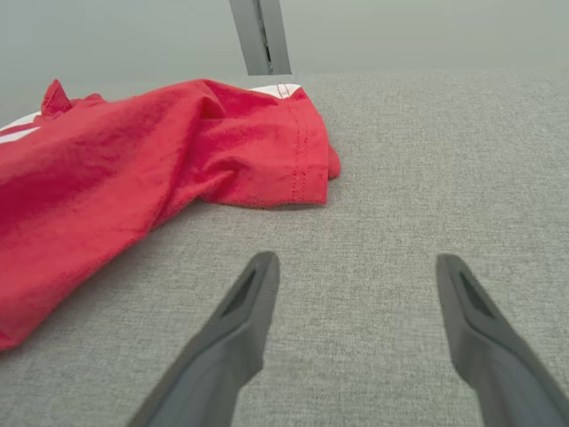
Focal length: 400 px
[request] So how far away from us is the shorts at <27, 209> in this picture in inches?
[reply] Approximately 8.3 inches.
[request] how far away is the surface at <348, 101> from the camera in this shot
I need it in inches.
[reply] Approximately 12.3 inches.
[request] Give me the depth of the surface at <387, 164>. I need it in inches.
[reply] Approximately 9.2 inches.
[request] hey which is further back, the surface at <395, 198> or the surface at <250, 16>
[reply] The surface at <250, 16>.
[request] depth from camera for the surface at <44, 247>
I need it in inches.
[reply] Approximately 7.8 inches.
